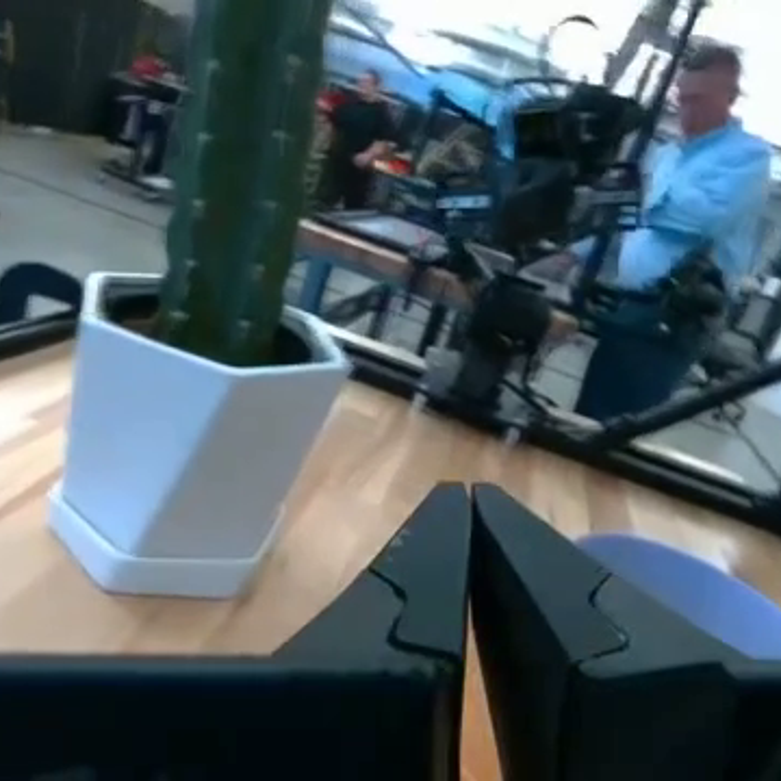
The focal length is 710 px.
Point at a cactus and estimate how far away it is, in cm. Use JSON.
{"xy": [244, 129], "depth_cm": 31.1}
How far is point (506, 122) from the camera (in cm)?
63.9
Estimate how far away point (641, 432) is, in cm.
78.4
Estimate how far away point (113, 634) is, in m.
0.33
